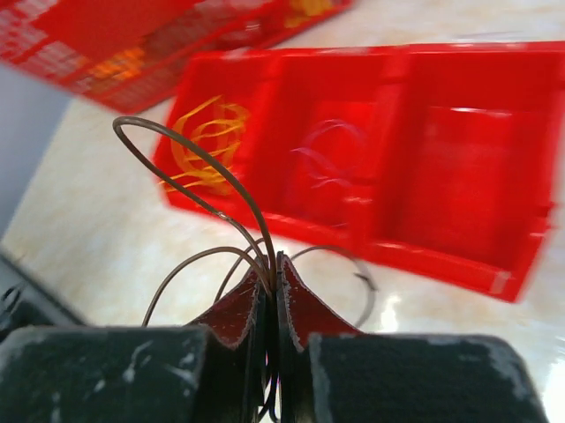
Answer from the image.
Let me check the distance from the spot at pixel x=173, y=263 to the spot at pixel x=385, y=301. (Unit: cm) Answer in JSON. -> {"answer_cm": 25.7}
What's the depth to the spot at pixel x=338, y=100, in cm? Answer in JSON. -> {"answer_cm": 38.0}
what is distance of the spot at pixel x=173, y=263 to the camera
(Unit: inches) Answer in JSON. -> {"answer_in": 16.9}
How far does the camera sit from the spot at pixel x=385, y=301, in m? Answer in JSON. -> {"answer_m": 0.311}
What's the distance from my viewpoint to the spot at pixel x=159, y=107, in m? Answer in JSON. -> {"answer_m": 0.522}
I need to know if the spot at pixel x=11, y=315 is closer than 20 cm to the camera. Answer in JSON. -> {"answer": false}
